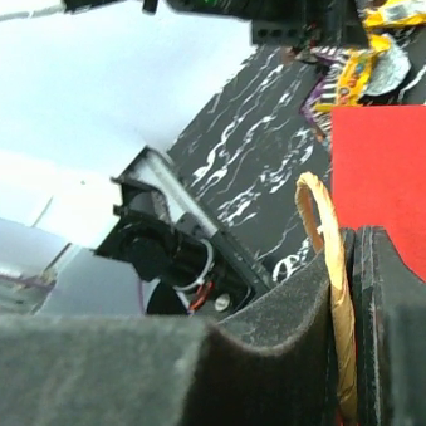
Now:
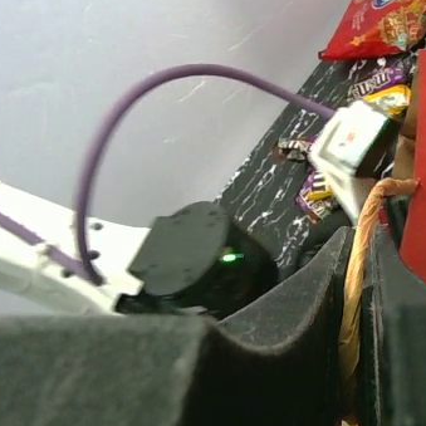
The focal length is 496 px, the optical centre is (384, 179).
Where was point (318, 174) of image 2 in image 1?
[328, 83]
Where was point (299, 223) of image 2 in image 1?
[303, 135]
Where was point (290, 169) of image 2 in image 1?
[299, 70]
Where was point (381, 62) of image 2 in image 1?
out of view
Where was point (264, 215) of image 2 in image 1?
[266, 120]
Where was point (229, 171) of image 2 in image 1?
[232, 63]
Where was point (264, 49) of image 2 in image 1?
out of view
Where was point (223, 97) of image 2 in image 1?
out of view
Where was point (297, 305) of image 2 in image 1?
on the gripper
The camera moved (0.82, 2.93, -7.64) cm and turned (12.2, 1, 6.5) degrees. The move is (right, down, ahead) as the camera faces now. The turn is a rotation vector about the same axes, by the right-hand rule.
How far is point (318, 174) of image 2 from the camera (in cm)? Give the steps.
Match in image 1: (328, 83)
Lens distortion: small
Without the rotation = (328, 83) rotated by (-12.2, -1, -6.5) degrees = (316, 197)
Parallax in y = 197 − 174 = 23 px
Pixels from centre = 197 − 179 = 18 px
Depth = (focal length × move down − pixels from centre × move ahead) / parallax = (496 × 2.93 − 18 × (-7.64)) / 23 = (1453.28 − (-137.52)) / 23 = 1590.8 / 23 = 69.2 cm
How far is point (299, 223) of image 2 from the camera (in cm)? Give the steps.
Match in image 1: (303, 135)
Lens distortion: small
Without the rotation = (303, 135) rotated by (-12.2, -1, -6.5) degrees = (295, 251)
Parallax in y = 251 − 223 = 28 px
Pixels from centre = 251 − 179 = 72 px
Depth = (focal length × move down − pixels from centre × move ahead) / parallax = (496 × 2.93 − 72 × (-7.64)) / 28 = (1453.28 − (-550.08)) / 28 = 2003.36 / 28 = 71.5 cm
